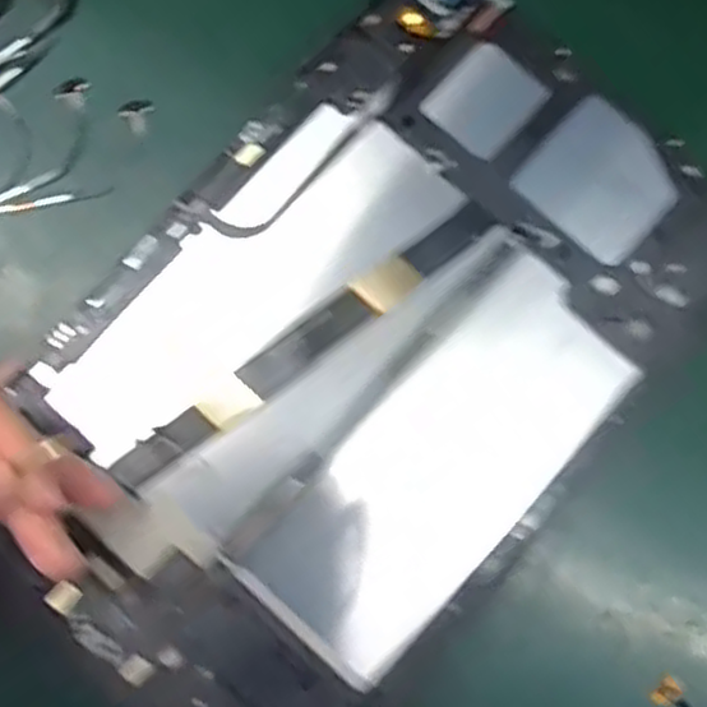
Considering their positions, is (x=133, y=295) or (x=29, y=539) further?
(x=133, y=295)

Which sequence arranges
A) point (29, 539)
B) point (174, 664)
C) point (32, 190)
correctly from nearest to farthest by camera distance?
1. point (29, 539)
2. point (174, 664)
3. point (32, 190)

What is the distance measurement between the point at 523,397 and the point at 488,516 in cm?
3.8

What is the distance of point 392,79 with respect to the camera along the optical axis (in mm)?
298

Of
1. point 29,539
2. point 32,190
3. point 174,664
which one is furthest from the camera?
point 32,190

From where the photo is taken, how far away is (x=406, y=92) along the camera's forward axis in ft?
0.976

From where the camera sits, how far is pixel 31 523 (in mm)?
237

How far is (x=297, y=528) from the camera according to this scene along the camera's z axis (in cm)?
27.3

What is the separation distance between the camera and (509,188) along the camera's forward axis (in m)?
0.294

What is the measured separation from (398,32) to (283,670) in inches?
8.09

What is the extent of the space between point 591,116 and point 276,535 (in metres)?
0.168

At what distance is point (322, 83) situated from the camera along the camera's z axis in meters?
0.298

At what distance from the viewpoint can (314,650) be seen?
269mm

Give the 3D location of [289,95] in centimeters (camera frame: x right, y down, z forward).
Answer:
(-2.1, -8.5, 29.9)

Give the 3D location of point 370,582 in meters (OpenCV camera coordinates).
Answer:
(0.005, 0.069, 0.272)

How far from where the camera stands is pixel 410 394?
27.5cm

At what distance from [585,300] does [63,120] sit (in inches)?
7.52

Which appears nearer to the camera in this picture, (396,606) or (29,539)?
(29,539)

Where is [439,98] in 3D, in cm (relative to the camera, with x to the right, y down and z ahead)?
(2.8, -8.3, 29.9)

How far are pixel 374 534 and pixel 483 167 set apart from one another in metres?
0.122

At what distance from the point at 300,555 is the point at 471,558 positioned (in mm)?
52

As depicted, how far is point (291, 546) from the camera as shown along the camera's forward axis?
272mm
